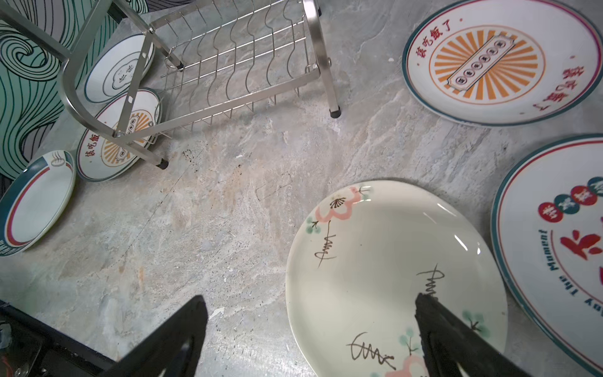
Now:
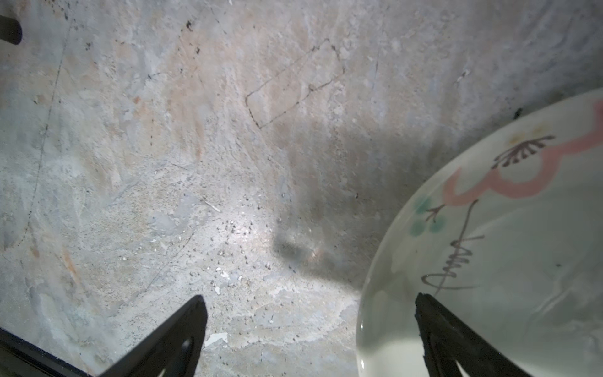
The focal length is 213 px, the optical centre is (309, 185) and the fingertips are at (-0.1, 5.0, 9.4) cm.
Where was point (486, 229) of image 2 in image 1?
[336, 232]
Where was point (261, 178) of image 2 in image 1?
[257, 220]
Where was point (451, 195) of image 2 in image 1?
[319, 217]
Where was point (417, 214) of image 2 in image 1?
[308, 223]
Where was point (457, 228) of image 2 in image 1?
[325, 232]
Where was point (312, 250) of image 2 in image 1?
[274, 252]
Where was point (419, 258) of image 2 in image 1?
[312, 244]
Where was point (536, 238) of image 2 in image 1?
[355, 237]
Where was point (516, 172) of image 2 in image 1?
[339, 209]
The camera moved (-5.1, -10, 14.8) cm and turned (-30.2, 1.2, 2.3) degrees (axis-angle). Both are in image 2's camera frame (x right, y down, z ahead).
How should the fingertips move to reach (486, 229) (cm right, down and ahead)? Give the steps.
Same point in image 1: (336, 232)
Lens distortion: small
With the camera's turn undone = (336, 232) rotated by (30.2, -1.2, -2.3) degrees = (332, 116)
Disparity in x = 332 − 486 = -154 px
Pixels from centre = 332 − 309 = 23 px
Depth = (focal length × move right − pixels from centre × move ahead) ÷ disparity = (213 × (-5.1) − 23 × 14.8) ÷ (-154) = (-1086.3 − 340.4) ÷ (-154) = -1426.7 ÷ (-154) = 9.3 cm
Right of the camera = (x − centre x) × depth ÷ focal length = (486 − 309) × 9.3 ÷ 213 = 7.7 cm
Down from the camera = (y − centre y) × depth ÷ focal length = (229 − 185) × 9.3 ÷ 213 = 1.9 cm
Offset = (right, down, depth) − fingertips = (7.7, 1.9, 9.3) − (-0.1, 5.0, 9.4) = (7.8, -3.1, -0.1) cm
Between the fingers? no
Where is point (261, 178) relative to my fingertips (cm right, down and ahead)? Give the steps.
Same point in image 1: (257, 220)
Lens distortion: small, but non-square pixels can throw off triangulation
Depth ≈ 12.3 cm
Right of the camera = (x − centre x) × depth ÷ focal length = (261 − 309) × 12.3 ÷ 213 = -2.8 cm
Down from the camera = (y − centre y) × depth ÷ focal length = (178 − 185) × 12.3 ÷ 213 = -0.4 cm
Offset = (right, down, depth) − fingertips = (-2.8, -0.4, 12.3) − (-0.1, 5.0, 9.4) = (-2.7, -5.4, 2.9) cm
Between the fingers? no
